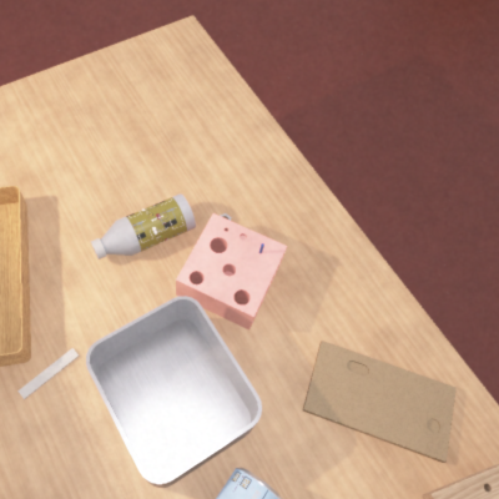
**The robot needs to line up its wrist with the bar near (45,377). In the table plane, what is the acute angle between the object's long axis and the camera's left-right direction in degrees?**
~44°

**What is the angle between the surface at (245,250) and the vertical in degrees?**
~90°

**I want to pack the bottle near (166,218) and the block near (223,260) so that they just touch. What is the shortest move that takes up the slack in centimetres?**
~2.0 centimetres

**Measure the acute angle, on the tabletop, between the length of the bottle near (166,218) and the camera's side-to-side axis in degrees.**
~30°

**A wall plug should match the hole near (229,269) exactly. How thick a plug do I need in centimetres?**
~1.9 centimetres

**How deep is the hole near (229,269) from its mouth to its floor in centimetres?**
~2.8 centimetres

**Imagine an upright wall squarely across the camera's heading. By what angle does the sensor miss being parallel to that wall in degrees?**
~63°

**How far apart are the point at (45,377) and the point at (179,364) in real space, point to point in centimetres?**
~18.5 centimetres

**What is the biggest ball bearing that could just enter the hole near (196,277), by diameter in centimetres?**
~2.1 centimetres

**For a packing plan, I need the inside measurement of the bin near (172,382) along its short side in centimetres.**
~15.7 centimetres

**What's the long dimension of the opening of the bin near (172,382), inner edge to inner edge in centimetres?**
~18.2 centimetres

